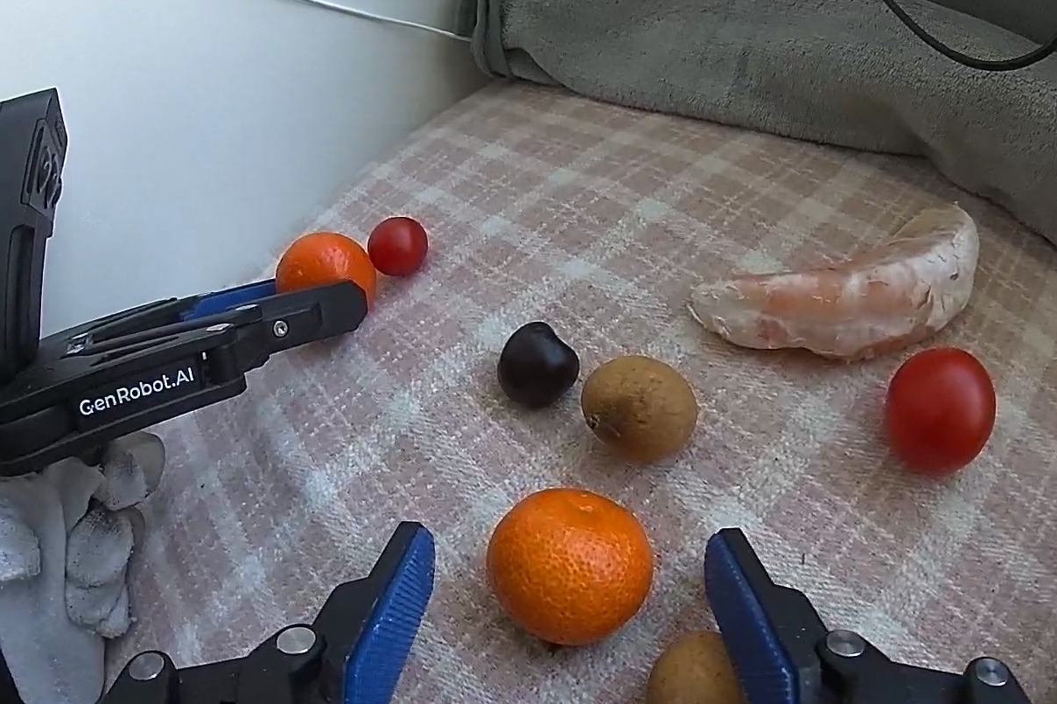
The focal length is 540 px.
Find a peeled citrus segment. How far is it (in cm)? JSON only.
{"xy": [850, 302], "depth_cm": 13.2}
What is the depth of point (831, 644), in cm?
7.1
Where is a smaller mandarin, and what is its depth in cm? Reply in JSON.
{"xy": [570, 577], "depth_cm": 10.5}
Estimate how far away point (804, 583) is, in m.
0.118
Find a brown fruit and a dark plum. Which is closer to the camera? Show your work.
Brown fruit: pixel (638, 407), depth ≈ 13.0 cm
Dark plum: pixel (537, 363), depth ≈ 15.4 cm
Compare the depths: 13.0 < 15.4
Closer: brown fruit
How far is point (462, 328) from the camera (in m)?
0.186
